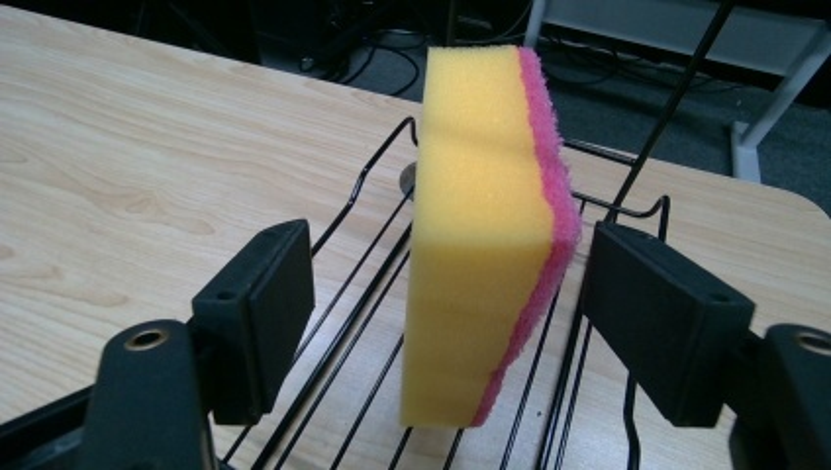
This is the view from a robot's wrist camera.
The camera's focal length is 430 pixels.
Teleop here, how wide is the yellow sponge so I can set the jaws in m? Format: JSON
Answer:
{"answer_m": 0.029}
How far into the scene is the yellow sponge, counting from the camera in m? Format: JSON
Answer:
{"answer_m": 0.076}
Give the true size of the yellow sponge along its longest axis. Give it in m. Format: JSON
Answer:
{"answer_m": 0.116}
